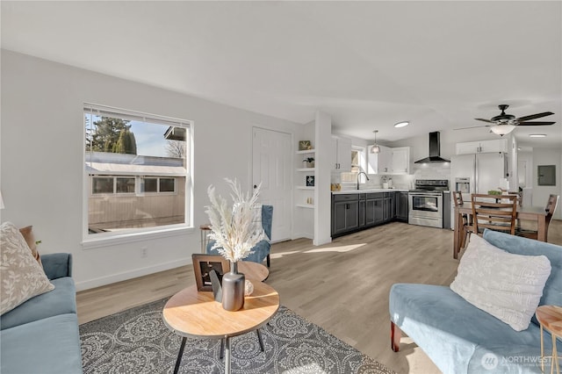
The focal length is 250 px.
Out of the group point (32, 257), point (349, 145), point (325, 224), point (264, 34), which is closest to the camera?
point (32, 257)

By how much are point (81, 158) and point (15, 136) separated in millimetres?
518

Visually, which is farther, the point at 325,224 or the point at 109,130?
the point at 325,224

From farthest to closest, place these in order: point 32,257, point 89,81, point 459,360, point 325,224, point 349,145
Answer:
point 349,145 → point 325,224 → point 89,81 → point 32,257 → point 459,360

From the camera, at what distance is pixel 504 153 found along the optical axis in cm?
550

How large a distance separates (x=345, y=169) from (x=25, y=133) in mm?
5125

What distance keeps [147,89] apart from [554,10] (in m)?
3.89

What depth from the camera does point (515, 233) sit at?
10.4ft

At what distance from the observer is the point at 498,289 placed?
1425 millimetres

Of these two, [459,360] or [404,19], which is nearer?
[459,360]

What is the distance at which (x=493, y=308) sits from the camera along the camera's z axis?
1414mm

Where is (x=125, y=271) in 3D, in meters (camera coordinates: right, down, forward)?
(-1.86, 1.01, 2.98)

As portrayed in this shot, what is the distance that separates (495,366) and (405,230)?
5.17 metres

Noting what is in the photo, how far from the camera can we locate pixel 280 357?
1700mm

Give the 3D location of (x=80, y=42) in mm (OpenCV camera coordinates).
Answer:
(-1806, -1300, 2250)

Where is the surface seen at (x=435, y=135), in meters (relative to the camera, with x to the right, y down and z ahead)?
(4.06, -1.35, 6.59)

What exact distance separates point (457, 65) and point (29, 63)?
4.38 m

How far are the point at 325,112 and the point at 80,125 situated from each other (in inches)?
143

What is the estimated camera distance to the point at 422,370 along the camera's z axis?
5.24 feet

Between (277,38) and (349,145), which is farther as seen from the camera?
(349,145)

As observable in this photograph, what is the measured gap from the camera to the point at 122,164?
3.06 m

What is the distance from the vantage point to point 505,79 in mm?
3070

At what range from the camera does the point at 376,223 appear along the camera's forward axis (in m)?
6.26
